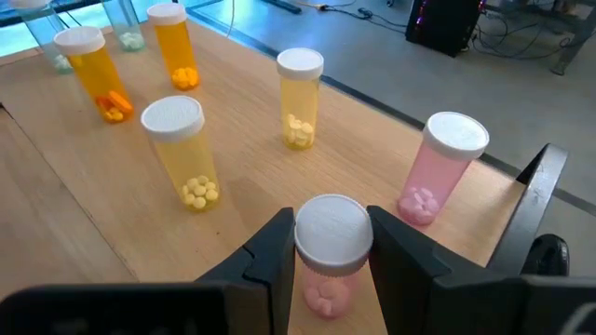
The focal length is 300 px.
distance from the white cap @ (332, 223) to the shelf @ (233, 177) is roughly 0.11 m
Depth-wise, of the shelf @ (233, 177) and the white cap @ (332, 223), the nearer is the white cap.
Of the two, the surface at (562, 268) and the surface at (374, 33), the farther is the surface at (374, 33).
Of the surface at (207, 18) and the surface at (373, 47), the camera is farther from the surface at (207, 18).
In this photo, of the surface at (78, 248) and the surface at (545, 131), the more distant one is the surface at (545, 131).
